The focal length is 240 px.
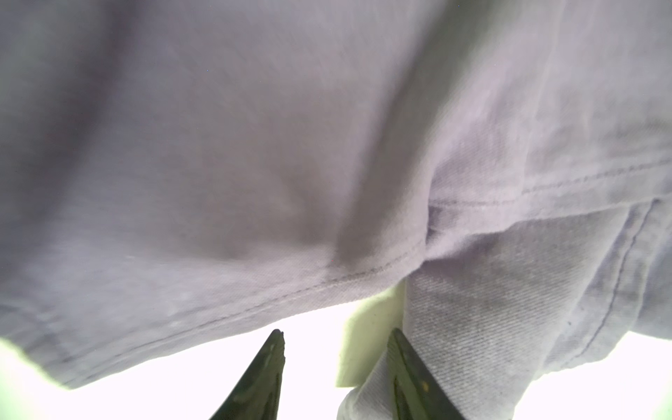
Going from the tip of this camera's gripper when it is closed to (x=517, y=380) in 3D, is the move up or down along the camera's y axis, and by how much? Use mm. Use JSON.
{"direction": "down", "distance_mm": 34}

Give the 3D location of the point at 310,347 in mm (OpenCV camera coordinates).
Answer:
(-15, 83, 148)

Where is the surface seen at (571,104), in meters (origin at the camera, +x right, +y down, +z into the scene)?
(0.107, -0.043, 0.106)

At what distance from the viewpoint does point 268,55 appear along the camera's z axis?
104mm

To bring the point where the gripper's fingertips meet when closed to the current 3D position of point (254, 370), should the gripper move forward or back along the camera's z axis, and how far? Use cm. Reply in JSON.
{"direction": "back", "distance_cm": 2.4}

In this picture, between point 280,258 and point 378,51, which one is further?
point 280,258

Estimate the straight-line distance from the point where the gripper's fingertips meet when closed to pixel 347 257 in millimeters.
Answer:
45

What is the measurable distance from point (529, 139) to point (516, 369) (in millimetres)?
107

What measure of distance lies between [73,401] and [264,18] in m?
0.220

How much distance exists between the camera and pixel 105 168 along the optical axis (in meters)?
0.106

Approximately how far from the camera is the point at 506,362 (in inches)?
4.68

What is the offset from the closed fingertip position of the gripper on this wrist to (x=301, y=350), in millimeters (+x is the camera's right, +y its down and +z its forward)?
(-21, 34, 52)

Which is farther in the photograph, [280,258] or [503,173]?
[280,258]

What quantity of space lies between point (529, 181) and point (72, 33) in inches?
7.97

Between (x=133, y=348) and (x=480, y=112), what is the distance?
209mm

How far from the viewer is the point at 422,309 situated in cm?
13.0

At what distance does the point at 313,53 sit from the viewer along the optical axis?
105mm

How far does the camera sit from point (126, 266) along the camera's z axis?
119mm

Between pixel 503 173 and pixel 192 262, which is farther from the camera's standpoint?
pixel 192 262

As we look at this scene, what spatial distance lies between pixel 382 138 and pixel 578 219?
0.335ft

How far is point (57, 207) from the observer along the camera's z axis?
106 mm

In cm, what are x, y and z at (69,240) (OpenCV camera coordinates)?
(-12.4, 1.5, 11.0)

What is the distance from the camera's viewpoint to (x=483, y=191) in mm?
104

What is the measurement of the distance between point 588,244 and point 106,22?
0.761 feet

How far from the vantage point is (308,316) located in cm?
14.2
